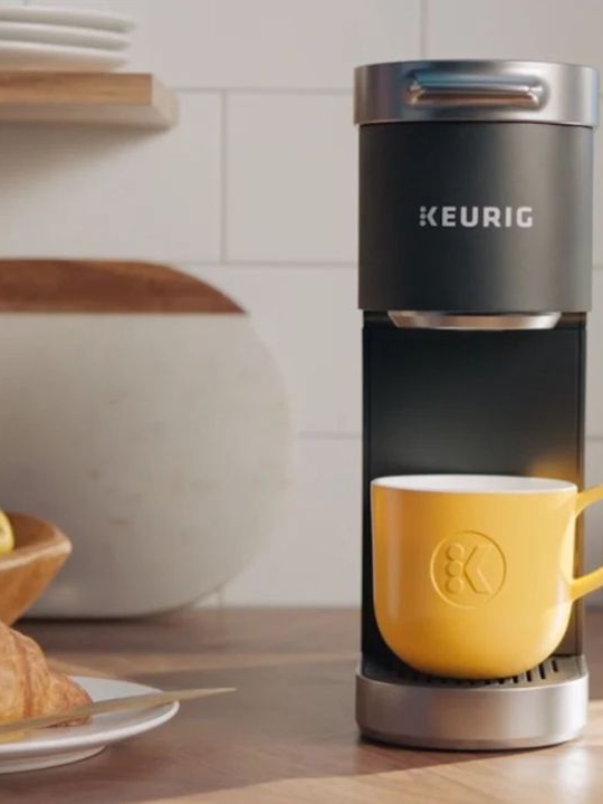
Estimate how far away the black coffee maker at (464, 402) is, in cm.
79.3
